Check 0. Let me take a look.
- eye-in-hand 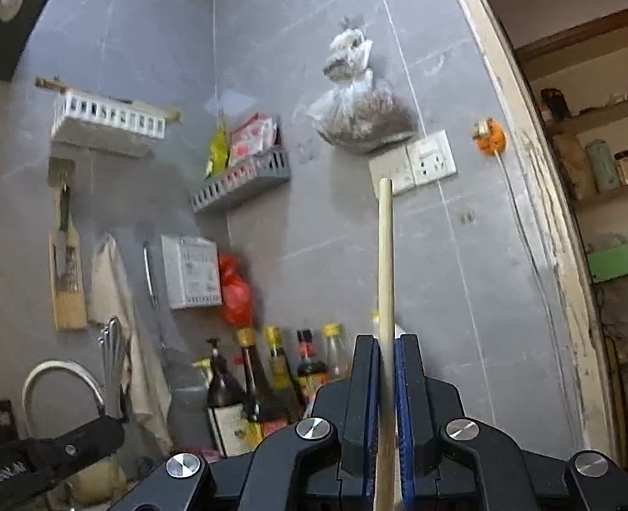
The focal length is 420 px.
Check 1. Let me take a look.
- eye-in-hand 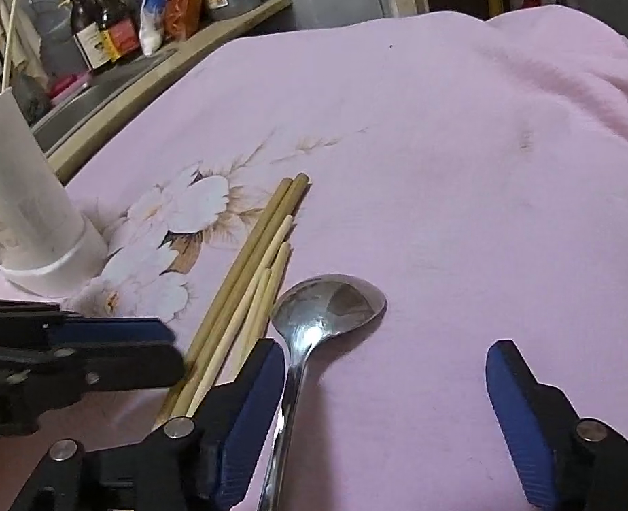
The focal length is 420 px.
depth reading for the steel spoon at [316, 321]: 0.154 m
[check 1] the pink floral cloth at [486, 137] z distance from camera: 0.202 m
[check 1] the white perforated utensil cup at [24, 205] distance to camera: 0.209 m
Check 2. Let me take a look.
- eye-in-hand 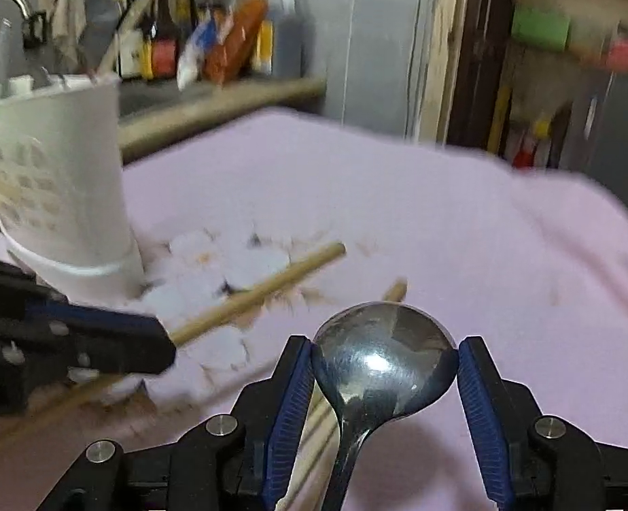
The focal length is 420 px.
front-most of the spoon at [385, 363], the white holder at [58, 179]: The spoon
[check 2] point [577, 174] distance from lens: 1.006 m
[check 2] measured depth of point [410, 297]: 0.249 m
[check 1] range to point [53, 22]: 0.753 m
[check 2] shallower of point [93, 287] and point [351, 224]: Point [93, 287]
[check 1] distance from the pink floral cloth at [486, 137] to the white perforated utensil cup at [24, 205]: 0.272 m
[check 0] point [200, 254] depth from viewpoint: 0.922 m
